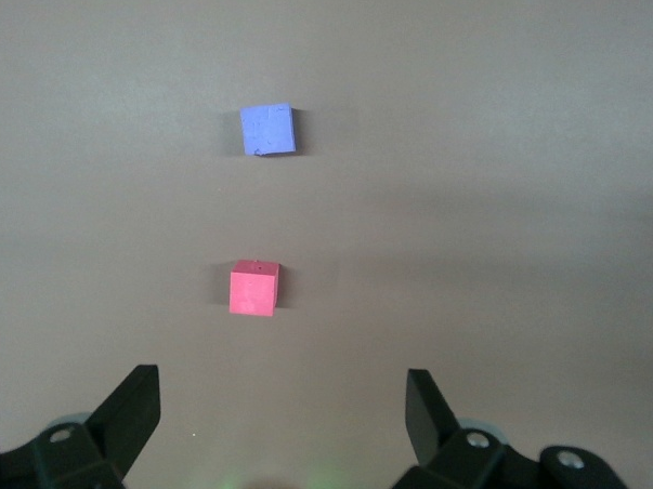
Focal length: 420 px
If the picture were mirrored top-to-bottom, would the purple-blue cube near (x=268, y=131) then sit nearer the top edge than the pinkish-red cube near (x=253, y=288)?
Answer: no
If this photo were rotated 180 degrees, which would then sit nearer the bottom edge, the pinkish-red cube near (x=253, y=288) or the purple-blue cube near (x=268, y=131)?
Answer: the purple-blue cube
Would pushing the pinkish-red cube near (x=253, y=288) toward the gripper mean moving it rightward in the camera's view?
Answer: yes
